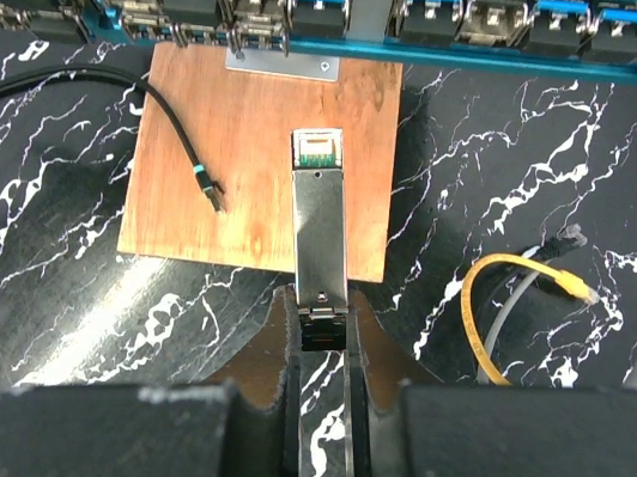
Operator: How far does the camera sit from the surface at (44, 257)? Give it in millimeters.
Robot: That's 398 mm.
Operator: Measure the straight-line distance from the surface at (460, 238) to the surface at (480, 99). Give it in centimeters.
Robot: Estimated: 13 cm.
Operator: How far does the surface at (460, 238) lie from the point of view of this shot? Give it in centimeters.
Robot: 41 cm, roughly.
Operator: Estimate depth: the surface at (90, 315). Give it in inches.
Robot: 15 in from the camera.
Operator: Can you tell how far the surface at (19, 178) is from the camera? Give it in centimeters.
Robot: Close to 41 cm.
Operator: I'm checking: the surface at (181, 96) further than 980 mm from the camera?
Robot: No.
